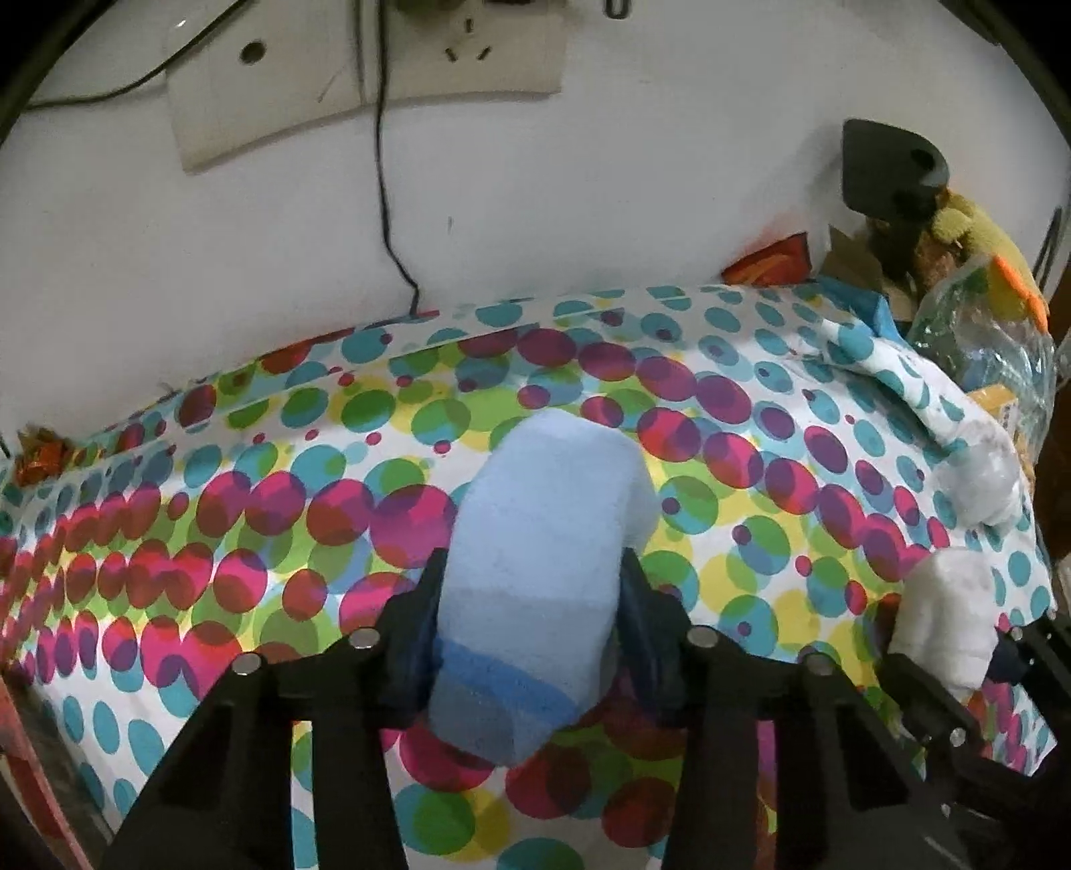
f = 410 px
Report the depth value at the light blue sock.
9cm
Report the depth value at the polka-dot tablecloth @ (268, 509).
14cm
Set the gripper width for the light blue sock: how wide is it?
4cm
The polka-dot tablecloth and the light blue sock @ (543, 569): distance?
12cm
